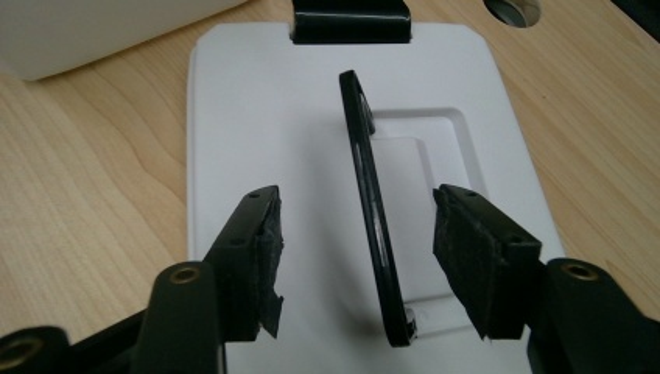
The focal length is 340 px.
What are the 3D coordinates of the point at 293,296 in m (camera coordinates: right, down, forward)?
(-0.015, 0.045, 0.139)

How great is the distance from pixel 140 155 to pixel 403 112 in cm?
14.1

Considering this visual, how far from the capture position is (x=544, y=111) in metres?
0.231

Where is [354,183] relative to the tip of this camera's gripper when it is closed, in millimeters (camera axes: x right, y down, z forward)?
(3, -8, 48)

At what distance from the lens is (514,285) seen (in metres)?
0.072

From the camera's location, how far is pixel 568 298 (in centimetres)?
6.1

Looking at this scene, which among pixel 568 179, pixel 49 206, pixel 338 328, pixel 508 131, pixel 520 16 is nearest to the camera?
pixel 338 328

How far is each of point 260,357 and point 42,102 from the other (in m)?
0.175

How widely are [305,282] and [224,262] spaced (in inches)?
3.01

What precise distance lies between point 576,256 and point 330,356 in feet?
0.528

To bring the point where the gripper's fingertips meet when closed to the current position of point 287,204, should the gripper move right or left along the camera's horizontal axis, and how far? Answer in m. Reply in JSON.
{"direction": "left", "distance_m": 0.028}

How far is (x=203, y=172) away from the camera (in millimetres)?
153

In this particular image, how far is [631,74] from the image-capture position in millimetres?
259

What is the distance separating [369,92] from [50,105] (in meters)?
0.170

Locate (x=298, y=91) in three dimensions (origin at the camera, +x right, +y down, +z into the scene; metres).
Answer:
(-0.016, -0.049, 0.172)

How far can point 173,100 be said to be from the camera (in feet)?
0.630

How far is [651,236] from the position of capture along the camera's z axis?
0.212 metres

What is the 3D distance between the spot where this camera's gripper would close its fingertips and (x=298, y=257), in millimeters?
46

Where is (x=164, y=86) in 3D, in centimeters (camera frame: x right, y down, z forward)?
(-9.5, -5.8, 19.4)

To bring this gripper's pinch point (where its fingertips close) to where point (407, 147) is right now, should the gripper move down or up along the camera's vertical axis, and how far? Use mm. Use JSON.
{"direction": "up", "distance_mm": 27}

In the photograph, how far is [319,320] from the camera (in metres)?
0.138

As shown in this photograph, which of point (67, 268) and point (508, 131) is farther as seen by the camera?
point (508, 131)

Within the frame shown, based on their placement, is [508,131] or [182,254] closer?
[182,254]

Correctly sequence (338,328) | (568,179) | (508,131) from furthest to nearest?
(568,179), (508,131), (338,328)

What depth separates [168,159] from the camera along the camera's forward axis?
18.0 centimetres

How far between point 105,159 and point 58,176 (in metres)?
0.022
